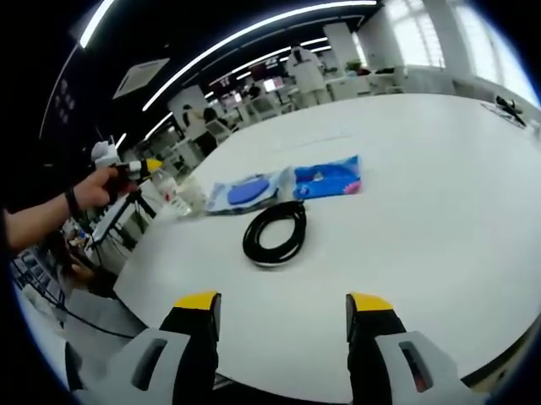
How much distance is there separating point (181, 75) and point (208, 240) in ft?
16.633

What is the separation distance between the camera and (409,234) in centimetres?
18.5

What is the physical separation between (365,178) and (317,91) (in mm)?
2704

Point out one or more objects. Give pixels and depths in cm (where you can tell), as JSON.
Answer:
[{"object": "blue disc", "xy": [248, 191], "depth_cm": 39.7}, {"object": "black cable coil", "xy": [275, 232]}, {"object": "jar", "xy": [172, 192], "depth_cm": 42.2}, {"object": "blue packet", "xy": [328, 177], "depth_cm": 32.9}]

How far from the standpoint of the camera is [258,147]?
66.3 centimetres

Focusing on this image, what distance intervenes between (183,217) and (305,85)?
2660mm

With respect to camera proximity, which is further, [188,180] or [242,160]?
[242,160]

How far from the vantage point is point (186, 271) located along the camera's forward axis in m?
0.296

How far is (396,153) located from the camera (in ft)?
1.046

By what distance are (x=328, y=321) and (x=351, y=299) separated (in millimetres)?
90

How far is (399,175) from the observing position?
0.266m

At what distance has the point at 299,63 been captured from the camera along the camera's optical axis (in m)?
1.950

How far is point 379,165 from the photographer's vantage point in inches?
12.15

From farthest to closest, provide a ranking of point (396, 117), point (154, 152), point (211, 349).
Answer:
point (154, 152) → point (396, 117) → point (211, 349)

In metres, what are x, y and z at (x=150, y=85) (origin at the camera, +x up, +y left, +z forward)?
(3.097, 3.141, 2.724)

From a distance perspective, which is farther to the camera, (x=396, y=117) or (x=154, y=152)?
(x=154, y=152)

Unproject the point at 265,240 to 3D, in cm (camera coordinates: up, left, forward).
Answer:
(-4.7, 2.1, 28.1)

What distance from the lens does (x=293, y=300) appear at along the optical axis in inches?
7.45
